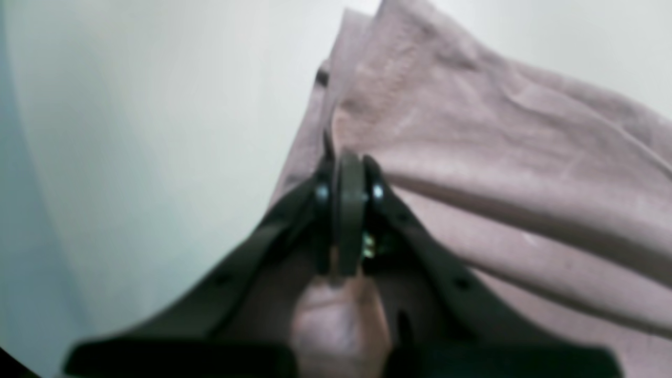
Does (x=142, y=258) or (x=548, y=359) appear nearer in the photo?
(x=548, y=359)

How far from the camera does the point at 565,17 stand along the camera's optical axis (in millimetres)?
121

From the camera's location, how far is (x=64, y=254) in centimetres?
12.2

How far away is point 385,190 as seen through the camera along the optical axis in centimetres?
9.9

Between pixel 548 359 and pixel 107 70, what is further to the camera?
pixel 107 70

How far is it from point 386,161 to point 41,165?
0.150 metres

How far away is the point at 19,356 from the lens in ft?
0.412

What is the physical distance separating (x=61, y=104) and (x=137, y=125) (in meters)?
0.035

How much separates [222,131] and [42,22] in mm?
92

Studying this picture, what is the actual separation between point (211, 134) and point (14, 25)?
0.100 m

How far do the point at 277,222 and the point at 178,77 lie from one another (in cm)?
8.2

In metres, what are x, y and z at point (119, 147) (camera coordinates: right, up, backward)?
(-0.094, 0.019, -0.119)

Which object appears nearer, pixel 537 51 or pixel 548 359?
pixel 548 359

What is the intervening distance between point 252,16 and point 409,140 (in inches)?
3.29

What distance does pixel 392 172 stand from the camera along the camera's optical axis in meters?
0.128

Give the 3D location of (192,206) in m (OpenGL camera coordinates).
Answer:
(-0.062, -0.006, -0.119)

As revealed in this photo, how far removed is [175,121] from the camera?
118 millimetres

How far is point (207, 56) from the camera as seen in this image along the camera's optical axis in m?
0.116

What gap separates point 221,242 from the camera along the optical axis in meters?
0.120

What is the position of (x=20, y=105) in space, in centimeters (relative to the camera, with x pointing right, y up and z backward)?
(-13.9, 3.8, -12.0)

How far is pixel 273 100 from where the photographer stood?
0.117 metres
